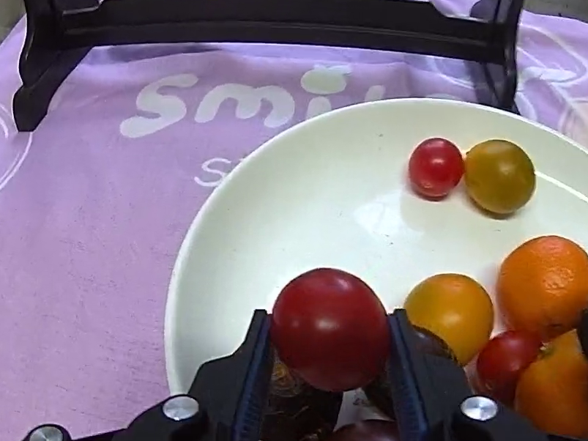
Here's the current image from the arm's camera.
Judging by the image, how wide do you think the red tomato near x=329, y=325 is? Tell me briefly.
1.1 inches or so.
Which object lies further away from the lens, the white plate near x=307, y=215 or the red tomato near x=329, y=325? Answer in a sentence.
I think the white plate.
What is the direct line distance between the white plate near x=307, y=215 and the dark wooden stand near x=262, y=10? Tell me briefly.
Around 6.5 inches.
